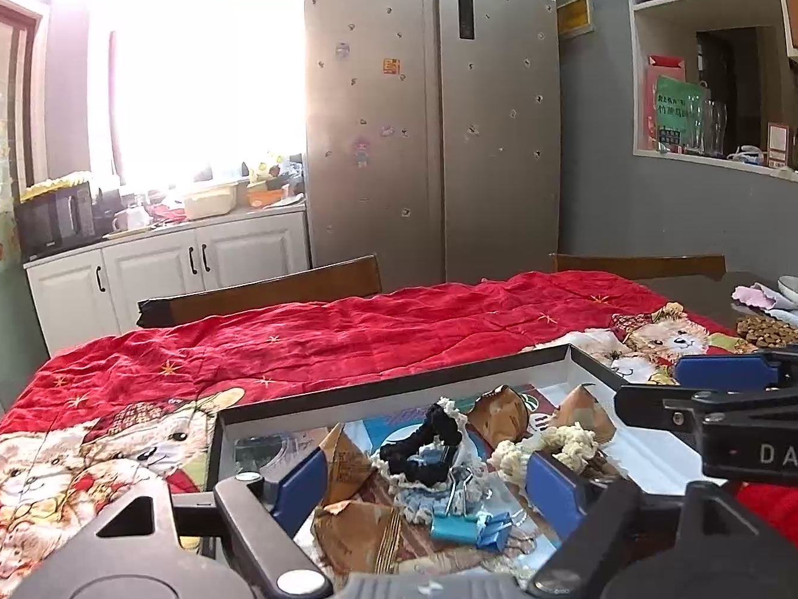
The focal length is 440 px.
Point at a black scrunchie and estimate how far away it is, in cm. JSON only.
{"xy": [438, 425], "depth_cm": 28.6}
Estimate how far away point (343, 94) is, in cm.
119.2
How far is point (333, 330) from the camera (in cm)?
53.3
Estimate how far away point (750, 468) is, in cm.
10.6
